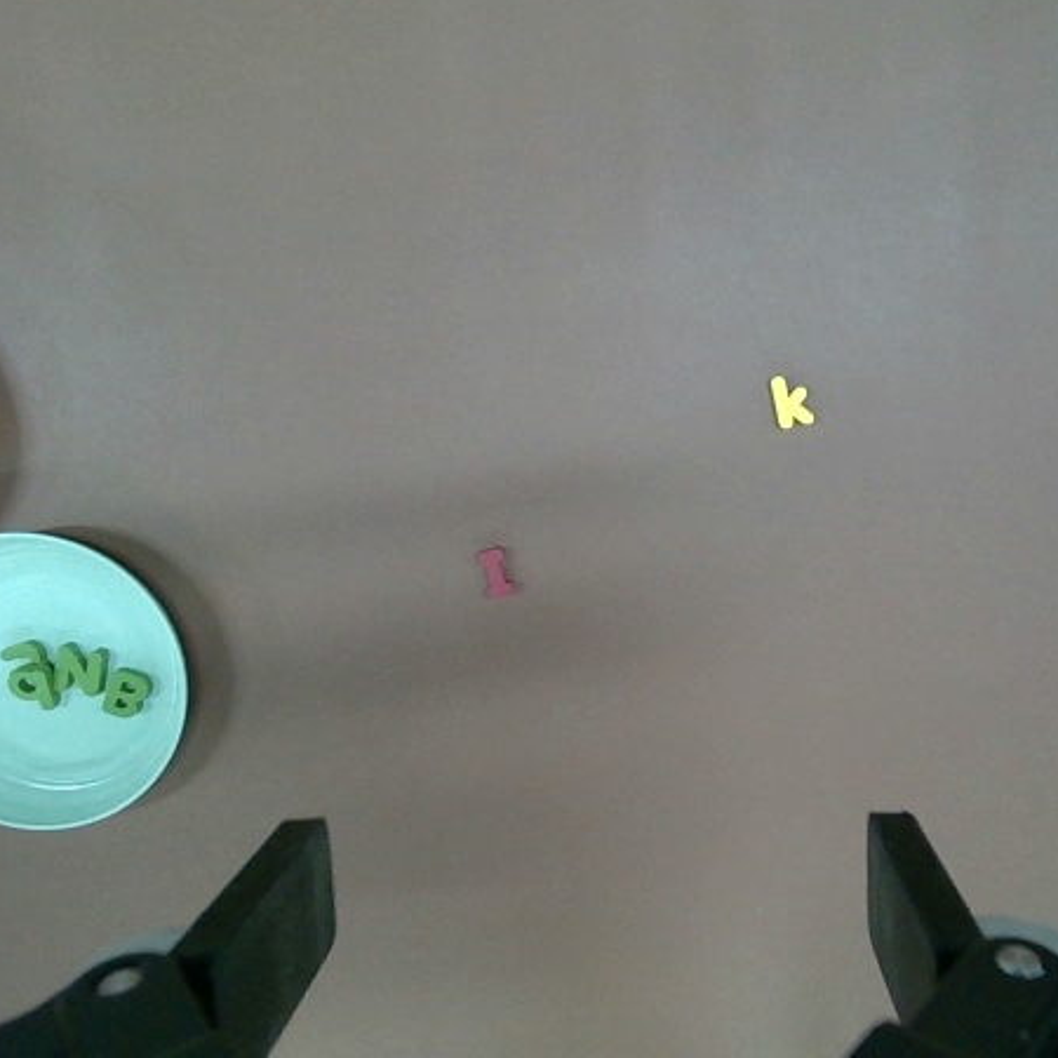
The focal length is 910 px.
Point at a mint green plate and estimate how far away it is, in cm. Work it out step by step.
Location: (15, 762)
Edge pixels: (45, 534), (45, 828)
Apparent span = 828 - 534 = 294 px
Real span ≈ 19.7 cm
Depth = focal length × real span / apparent span = 910 × 19.7 / 294 = 61.0 cm
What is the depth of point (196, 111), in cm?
55.5
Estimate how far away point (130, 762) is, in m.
0.60
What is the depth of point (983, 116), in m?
0.56
